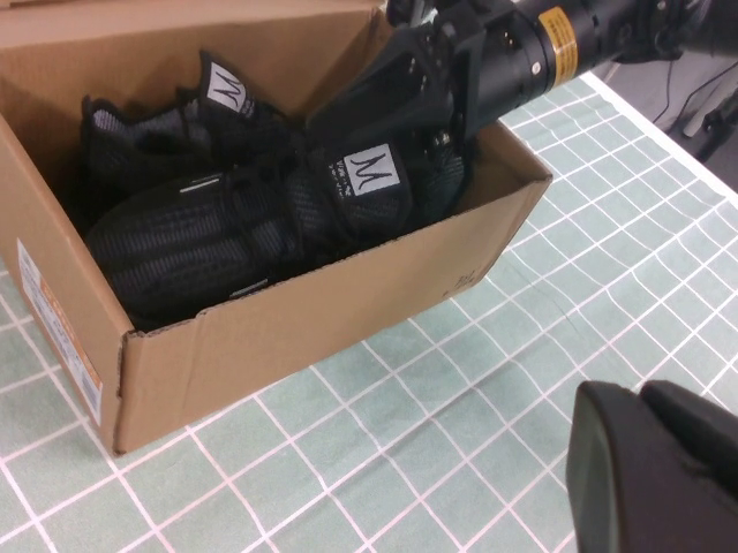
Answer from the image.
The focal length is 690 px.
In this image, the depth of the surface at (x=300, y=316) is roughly 0.394 m.
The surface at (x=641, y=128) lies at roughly 0.786 m from the camera.
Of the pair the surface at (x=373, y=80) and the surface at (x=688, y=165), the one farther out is the surface at (x=688, y=165).
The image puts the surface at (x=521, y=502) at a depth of 0.454 m.
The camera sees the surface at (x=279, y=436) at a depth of 0.433 m.
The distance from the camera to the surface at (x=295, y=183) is 0.436 m.
